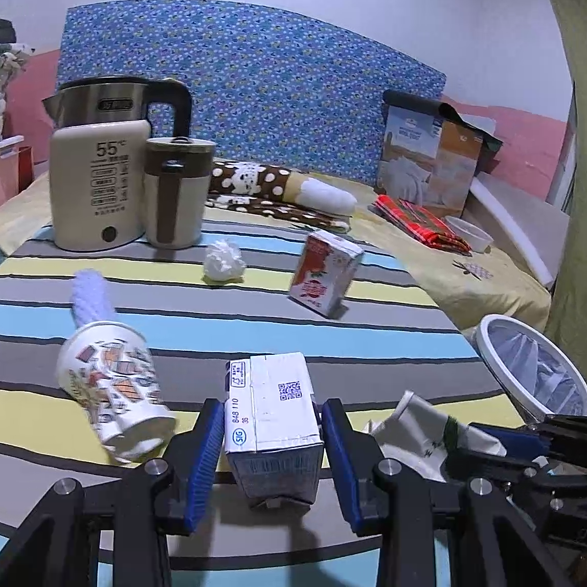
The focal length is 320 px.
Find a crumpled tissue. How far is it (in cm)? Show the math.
Location: (222, 261)
Edges: (218, 240), (227, 280)
Size in the image = sqrt((227 - 218)^2 + (280 - 240)^2) = 41 px
Actual size ≈ 4.4 cm
Depth = focal length * actual size / size in the image = 320 * 4.4 / 41 = 34.3 cm
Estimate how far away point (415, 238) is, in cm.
91.3
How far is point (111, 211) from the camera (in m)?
0.325
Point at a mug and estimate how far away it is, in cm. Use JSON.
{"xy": [176, 192], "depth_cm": 29.8}
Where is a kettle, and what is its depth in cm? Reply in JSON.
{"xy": [99, 172], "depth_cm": 28.8}
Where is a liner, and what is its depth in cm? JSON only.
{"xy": [534, 371], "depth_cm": 40.7}
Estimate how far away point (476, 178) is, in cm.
118.9
